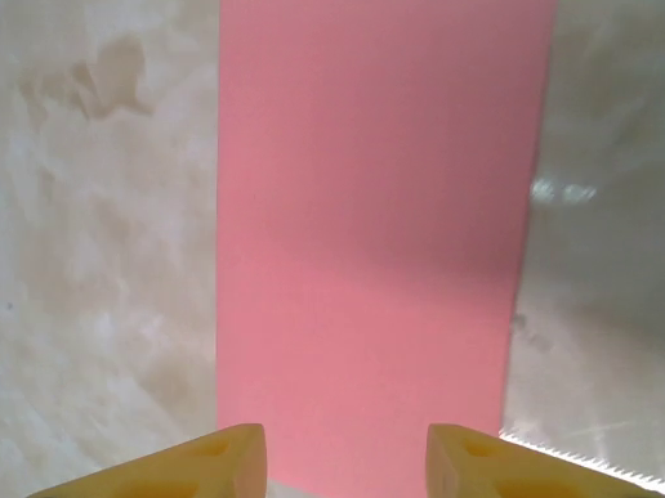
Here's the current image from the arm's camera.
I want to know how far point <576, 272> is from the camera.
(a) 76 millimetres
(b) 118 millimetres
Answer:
(b)
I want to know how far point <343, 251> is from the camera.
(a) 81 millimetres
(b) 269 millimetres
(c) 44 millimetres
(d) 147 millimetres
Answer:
(d)
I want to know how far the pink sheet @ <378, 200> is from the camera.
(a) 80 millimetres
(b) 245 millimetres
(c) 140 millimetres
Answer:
(c)
